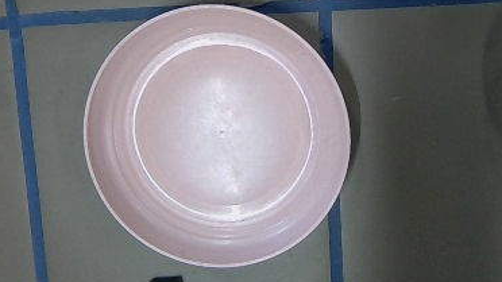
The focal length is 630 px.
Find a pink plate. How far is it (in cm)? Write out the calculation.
Location: (216, 127)
Opposite edges: (85, 136), (348, 136)
Span in the image = 348 - 85 = 263 px
True span ≈ 20.3 cm
Depth = focal length · true span / span in the image = 630 · 20.3 / 263 = 48.6 cm
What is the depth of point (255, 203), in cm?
49.9
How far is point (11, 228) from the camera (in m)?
0.514
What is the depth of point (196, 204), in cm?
50.2
